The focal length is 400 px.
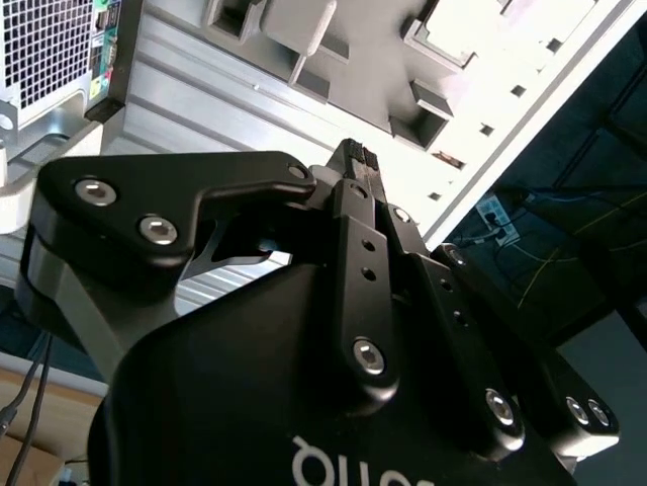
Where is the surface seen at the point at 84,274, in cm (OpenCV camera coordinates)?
(-4.4, 0.6, 7.5)

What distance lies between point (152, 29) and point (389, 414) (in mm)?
354

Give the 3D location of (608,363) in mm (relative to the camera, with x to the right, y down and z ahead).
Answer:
(1107, 472, 1528)

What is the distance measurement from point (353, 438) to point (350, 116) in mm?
328

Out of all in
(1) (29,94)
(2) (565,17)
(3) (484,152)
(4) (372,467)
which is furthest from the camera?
(3) (484,152)

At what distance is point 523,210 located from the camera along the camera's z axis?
1361 millimetres

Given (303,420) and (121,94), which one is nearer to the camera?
(303,420)

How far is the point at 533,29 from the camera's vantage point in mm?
308

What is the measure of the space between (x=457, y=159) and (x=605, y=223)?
1.297 metres

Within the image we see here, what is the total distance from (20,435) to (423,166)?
1202 mm

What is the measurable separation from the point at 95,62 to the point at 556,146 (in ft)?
4.234

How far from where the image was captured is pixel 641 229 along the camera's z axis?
1.380 m

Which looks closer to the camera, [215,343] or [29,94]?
[215,343]

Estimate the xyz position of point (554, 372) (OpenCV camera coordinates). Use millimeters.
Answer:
(58, 32, 98)

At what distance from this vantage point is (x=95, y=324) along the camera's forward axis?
0.235 feet

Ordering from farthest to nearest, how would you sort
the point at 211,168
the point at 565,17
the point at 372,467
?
1. the point at 565,17
2. the point at 211,168
3. the point at 372,467

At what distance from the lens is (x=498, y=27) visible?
0.298m

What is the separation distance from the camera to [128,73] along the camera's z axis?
326mm

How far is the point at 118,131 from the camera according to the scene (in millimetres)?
353

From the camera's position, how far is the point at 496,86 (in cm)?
33.5

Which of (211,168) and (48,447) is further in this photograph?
(48,447)

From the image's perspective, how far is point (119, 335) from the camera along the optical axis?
6.9 centimetres

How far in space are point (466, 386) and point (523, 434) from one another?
13 mm
